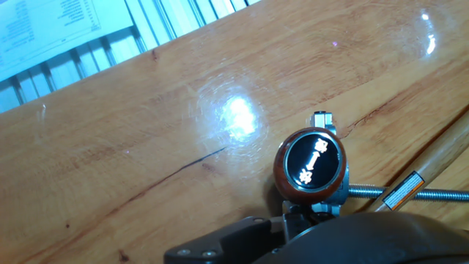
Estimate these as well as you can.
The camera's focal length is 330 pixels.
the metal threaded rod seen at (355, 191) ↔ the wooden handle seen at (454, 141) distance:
5.2 in.
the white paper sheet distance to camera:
17.6 in.
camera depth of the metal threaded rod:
16.9 in.
